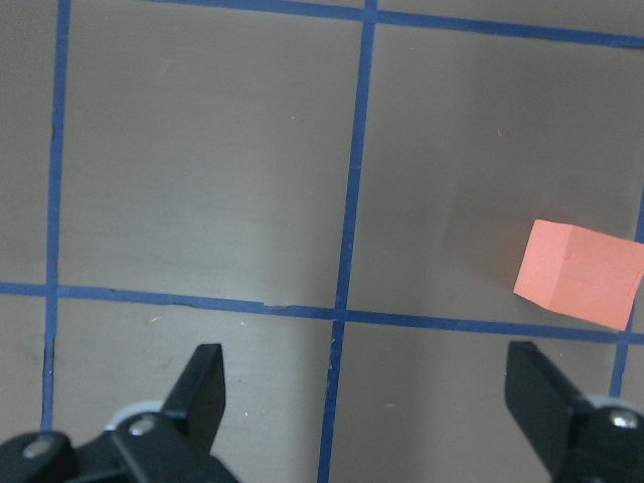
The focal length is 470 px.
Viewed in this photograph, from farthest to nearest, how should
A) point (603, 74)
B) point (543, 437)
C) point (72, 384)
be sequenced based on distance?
1. point (72, 384)
2. point (603, 74)
3. point (543, 437)

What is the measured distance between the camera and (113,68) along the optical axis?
37.0 centimetres

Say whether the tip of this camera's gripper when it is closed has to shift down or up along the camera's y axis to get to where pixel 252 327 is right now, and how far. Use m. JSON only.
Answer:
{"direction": "down", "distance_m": 0.034}

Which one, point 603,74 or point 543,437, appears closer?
point 543,437

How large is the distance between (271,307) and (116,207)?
0.490ft

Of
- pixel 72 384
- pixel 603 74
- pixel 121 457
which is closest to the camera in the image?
pixel 121 457

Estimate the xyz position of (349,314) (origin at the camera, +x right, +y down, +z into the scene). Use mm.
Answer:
(16, 62, 391)

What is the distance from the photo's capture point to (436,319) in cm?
39.2

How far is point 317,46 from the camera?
14.53 inches

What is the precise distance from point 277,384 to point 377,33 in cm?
29.7

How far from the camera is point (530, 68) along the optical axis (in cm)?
37.1

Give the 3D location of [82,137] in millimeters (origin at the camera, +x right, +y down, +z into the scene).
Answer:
(-199, -82, 376)

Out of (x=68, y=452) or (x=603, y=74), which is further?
(x=603, y=74)

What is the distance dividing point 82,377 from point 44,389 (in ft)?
0.112

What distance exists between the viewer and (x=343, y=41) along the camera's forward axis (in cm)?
36.9

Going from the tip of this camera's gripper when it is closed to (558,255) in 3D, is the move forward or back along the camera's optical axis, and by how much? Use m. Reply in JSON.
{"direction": "forward", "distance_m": 0.175}

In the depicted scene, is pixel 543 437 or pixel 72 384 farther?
pixel 72 384

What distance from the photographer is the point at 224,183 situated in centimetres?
38.0

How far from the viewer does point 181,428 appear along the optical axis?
0.108 metres

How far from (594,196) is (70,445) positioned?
39.9cm

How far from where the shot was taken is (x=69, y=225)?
1.256 feet

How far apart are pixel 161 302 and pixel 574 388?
34.1 centimetres

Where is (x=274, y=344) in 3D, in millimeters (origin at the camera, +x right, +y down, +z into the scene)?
(-47, 88, 394)

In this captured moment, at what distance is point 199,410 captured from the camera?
0.119 m

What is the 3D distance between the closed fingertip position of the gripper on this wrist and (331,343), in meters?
0.240

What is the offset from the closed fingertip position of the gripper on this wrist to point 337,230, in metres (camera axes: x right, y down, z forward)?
(-0.006, -0.046, 0.225)

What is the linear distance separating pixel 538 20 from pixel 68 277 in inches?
16.94
